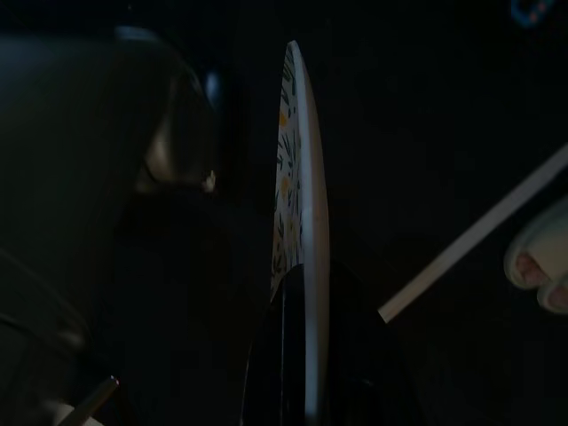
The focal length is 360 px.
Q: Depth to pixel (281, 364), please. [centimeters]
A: 6.6
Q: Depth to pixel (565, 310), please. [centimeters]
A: 59.5
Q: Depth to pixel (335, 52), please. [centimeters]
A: 54.2
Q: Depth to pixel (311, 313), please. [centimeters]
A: 7.0
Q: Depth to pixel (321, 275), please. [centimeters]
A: 7.4
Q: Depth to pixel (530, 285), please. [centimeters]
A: 59.7
